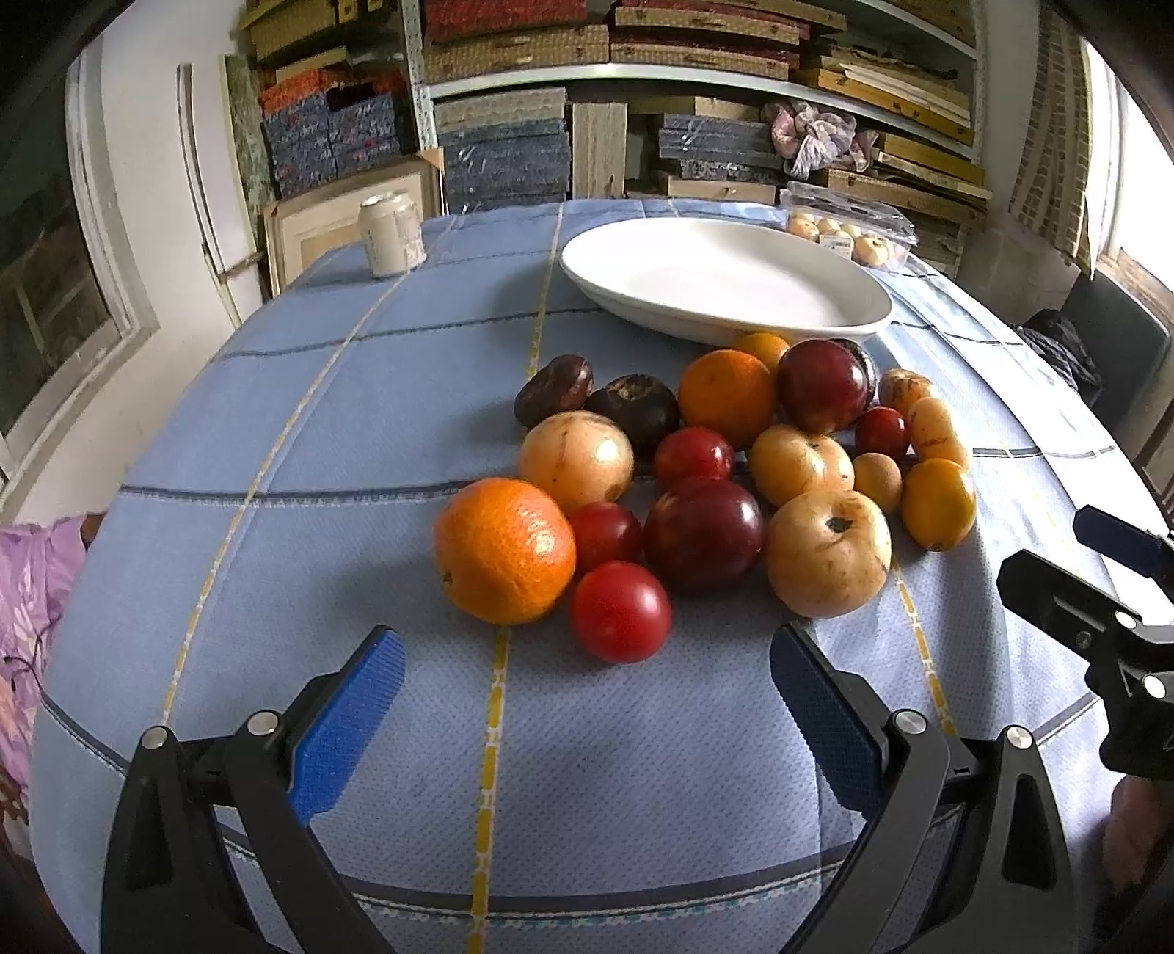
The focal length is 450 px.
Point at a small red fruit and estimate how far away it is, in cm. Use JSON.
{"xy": [690, 452], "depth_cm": 16.9}
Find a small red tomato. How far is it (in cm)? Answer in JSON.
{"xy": [621, 614], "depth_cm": 12.7}
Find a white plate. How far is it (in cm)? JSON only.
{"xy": [698, 279], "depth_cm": 33.3}
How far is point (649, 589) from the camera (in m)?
0.131
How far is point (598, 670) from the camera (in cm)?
14.0
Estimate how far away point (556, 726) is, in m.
0.128
